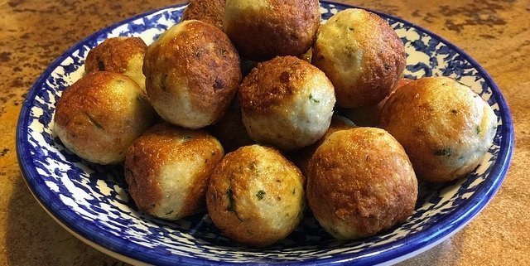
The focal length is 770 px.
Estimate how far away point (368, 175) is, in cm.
30.1
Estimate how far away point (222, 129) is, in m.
0.354
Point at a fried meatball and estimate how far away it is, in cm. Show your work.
Location: (440, 127)
Edges: (392, 95), (484, 155)
Span in the image = sqrt((484 - 392)^2 + (155 - 95)^2) = 110 px
Real span: about 4.6 cm
Depth = focal length * real span / span in the image = 770 * 4.6 / 110 = 32.2 cm
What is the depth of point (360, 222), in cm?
29.9
